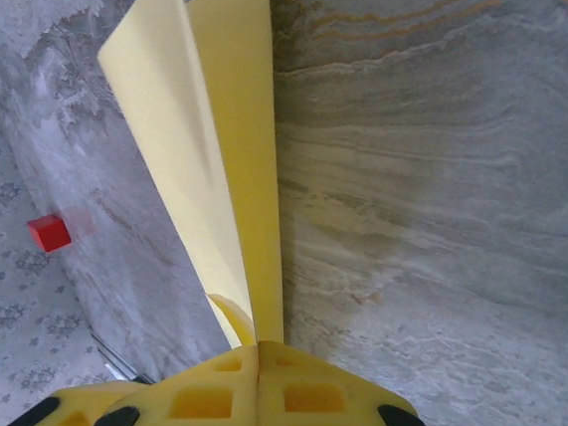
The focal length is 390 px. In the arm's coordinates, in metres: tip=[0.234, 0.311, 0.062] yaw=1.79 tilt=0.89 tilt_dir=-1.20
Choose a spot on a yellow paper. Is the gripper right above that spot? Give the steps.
Yellow paper: at (233, 125)
Going straight down, the gripper lands at: (373, 280)
Offset right in the image ≈ -0.045 m
Offset up in the image ≈ 0.041 m
Image right, in the arm's axes = (cos(yaw), sin(yaw)) = (cos(1.79), sin(1.79)) = (-0.217, 0.976)
Image up, in the arm's axes = (-sin(yaw), cos(yaw)) = (-0.976, -0.217)
Move = offset right × image right + offset up × image up = -0.045 × (-0.217, 0.976) + 0.041 × (-0.976, -0.217) = (-0.030, -0.053) m
New position = tip + move = (0.234, 0.311) + (-0.030, -0.053) = (0.204, 0.258) m
Length of the move = √((-0.030)² + (-0.053)²) = 0.061 m
Lined up (within 0.02 m)? 0.061 ≥ 0.02, so no
